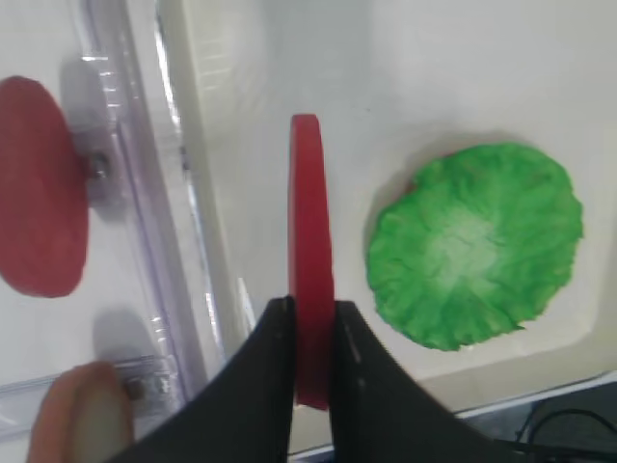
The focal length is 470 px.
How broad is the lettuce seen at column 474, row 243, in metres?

0.120 metres

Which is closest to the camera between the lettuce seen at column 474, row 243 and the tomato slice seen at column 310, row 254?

the tomato slice

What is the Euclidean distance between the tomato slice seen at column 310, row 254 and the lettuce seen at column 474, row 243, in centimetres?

17.3 centimetres

